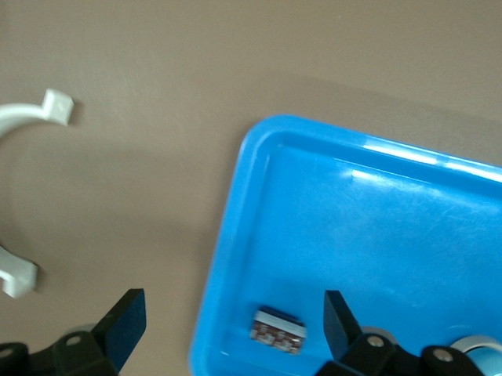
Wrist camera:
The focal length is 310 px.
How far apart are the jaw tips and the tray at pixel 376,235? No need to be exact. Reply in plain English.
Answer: About 7 in straight-line.
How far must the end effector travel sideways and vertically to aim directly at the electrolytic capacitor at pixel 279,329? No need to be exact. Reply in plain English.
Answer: Roughly 1 in to the right and 3 in down.
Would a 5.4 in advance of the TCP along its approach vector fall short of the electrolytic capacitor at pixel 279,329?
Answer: nope
